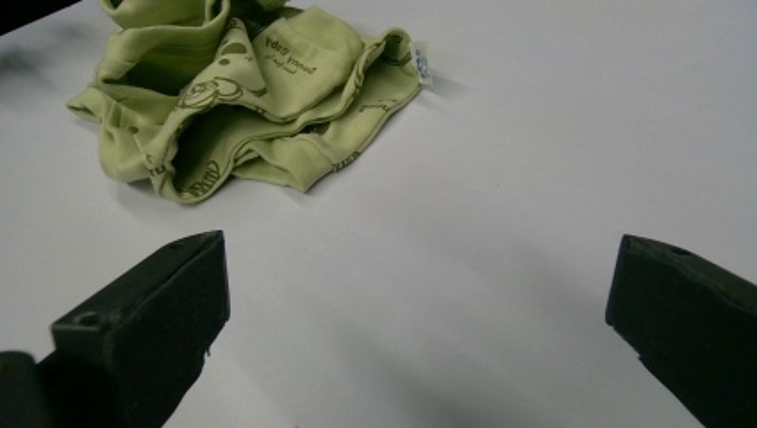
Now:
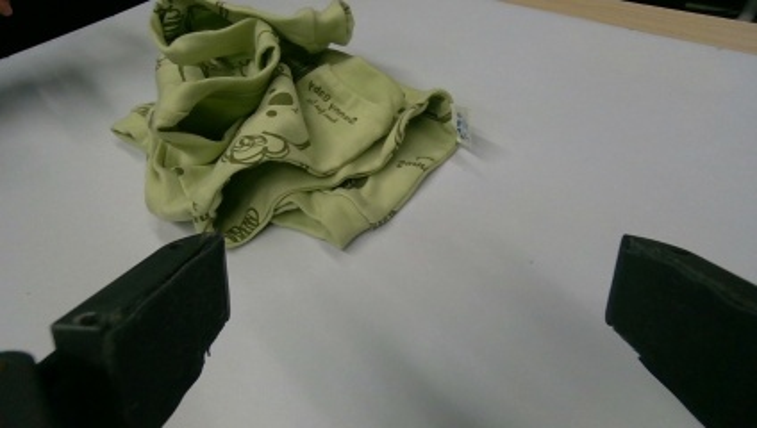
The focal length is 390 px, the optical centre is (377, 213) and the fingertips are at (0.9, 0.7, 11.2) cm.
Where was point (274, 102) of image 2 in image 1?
[226, 51]
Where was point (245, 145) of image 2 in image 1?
[196, 92]
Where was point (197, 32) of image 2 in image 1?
out of view
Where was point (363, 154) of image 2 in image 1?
[323, 100]
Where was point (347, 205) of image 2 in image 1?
[308, 148]
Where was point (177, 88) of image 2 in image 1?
[120, 37]
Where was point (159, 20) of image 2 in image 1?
out of view
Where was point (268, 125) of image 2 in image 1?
[220, 72]
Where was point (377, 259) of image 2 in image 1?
[342, 198]
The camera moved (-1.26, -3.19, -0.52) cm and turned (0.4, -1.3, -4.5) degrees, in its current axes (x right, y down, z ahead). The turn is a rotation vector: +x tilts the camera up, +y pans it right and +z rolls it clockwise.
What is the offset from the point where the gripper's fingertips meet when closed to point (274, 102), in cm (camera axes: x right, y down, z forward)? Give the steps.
Match in image 1: (226, 51)
Lens distortion: small
With the camera's turn undone = (226, 51) rotated by (-0.4, 1.3, 4.5) degrees = (249, 45)
Shift in y = 45 − 102 = -57 px
Pixels from centre = 45 − 213 = -168 px
Depth = (focal length × move down − pixels from centre × move ahead) ÷ shift = (390 × (-3.19) − (-168) × (-0.52)) ÷ (-57) = (-1244.1 − 87.36) ÷ (-57) = -1331.46 ÷ (-57) = 23.4 cm
Right of the camera = (x − centre x) × depth ÷ focal length = (274 − 377) × 23.4 ÷ 390 = -6.2 cm
Down from the camera = (y − centre y) × depth ÷ focal length = (102 − 213) × 23.4 ÷ 390 = -6.7 cm
Offset = (right, down, depth) − fingertips = (-6.2, -6.7, 23.4) − (0.9, 0.7, 11.2) = (-7.1, -7.4, 12.2) cm
Between the fingers? no
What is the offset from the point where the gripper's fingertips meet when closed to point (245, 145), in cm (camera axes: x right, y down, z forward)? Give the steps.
Match in image 1: (196, 92)
Lens distortion: small
With the camera's turn undone = (196, 92) rotated by (-0.4, 1.3, 4.5) degrees = (217, 83)
Shift in y = 83 − 145 = -62 px
Pixels from centre = 83 − 213 = -130 px
Depth = (focal length × move down − pixels from centre × move ahead) ÷ shift = (390 × (-3.19) − (-130) × (-0.52)) ÷ (-62) = (-1244.1 − 67.6) ÷ (-62) = -1311.7 ÷ (-62) = 21.2 cm
Right of the camera = (x − centre x) × depth ÷ focal length = (245 − 377) × 21.2 ÷ 390 = -7.2 cm
Down from the camera = (y − centre y) × depth ÷ focal length = (145 − 213) × 21.2 ÷ 390 = -3.7 cm
Offset = (right, down, depth) − fingertips = (-7.2, -3.7, 21.2) − (0.9, 0.7, 11.2) = (-8.1, -4.4, 10.0) cm
Between the fingers? no
